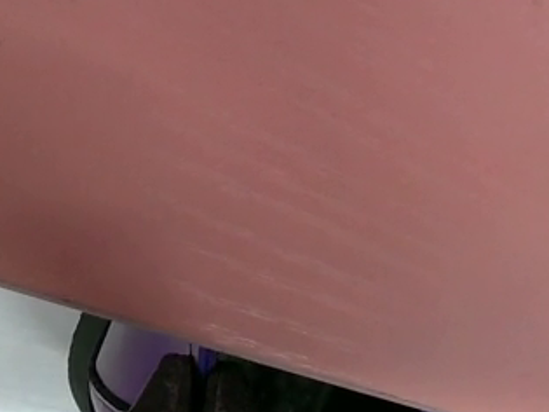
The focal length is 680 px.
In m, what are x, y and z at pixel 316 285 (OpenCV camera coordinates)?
(0.006, 0.011, 0.093)

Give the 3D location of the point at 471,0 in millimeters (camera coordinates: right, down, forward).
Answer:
(25, -26, 93)

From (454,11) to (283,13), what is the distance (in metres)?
0.024

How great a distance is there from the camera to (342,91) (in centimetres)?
8.9

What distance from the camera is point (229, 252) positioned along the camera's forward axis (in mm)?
87

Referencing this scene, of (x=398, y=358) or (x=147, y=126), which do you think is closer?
(x=147, y=126)

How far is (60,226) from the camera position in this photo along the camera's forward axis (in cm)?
7.9

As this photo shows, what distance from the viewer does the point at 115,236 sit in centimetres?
8.1

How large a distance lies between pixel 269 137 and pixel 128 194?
0.062ft

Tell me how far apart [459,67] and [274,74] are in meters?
0.026

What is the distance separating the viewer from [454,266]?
10.1 cm

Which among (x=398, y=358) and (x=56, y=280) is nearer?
(x=56, y=280)

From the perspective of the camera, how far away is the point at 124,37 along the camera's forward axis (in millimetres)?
78

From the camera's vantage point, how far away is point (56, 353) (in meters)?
0.261

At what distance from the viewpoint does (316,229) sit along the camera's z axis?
0.091 m

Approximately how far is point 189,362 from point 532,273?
67 mm

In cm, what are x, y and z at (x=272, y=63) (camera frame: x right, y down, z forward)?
(0.0, -1.7, 8.5)

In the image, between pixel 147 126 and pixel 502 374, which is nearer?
pixel 147 126

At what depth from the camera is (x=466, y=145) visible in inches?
3.83

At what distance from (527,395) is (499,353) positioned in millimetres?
11
